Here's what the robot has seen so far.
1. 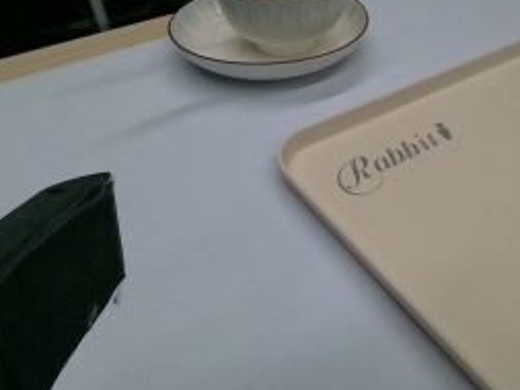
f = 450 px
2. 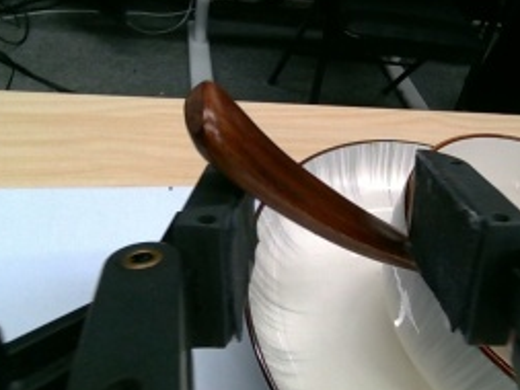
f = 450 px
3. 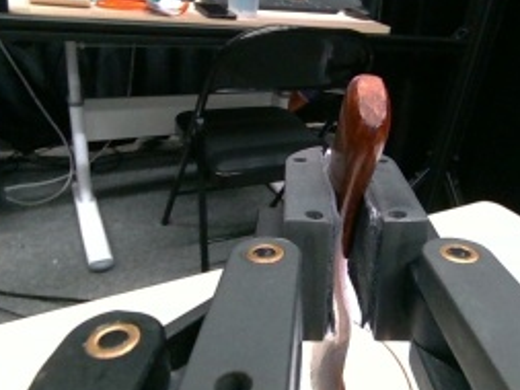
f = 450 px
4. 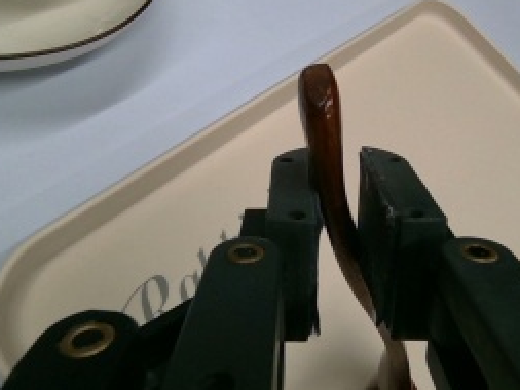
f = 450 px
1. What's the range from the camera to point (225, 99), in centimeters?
24.0 cm
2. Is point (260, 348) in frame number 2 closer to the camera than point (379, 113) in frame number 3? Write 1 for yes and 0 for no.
0
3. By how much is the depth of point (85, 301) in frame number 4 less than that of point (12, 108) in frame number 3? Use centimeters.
153.6 cm
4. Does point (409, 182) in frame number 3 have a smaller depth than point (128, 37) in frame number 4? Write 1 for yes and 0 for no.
0
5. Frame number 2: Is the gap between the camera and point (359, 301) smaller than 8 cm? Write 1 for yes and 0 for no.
0
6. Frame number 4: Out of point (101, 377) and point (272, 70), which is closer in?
Point (101, 377)
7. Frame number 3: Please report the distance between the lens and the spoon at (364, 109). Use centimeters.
8.5 cm
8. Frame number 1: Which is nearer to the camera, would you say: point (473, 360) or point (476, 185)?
Point (473, 360)
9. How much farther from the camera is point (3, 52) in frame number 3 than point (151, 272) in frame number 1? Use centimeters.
134.6 cm
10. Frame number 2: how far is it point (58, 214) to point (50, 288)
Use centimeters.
3.7 cm
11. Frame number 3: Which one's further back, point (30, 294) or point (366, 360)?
Point (30, 294)
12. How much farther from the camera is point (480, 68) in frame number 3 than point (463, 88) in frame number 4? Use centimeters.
92.6 cm
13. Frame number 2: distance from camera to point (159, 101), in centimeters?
30.4 cm
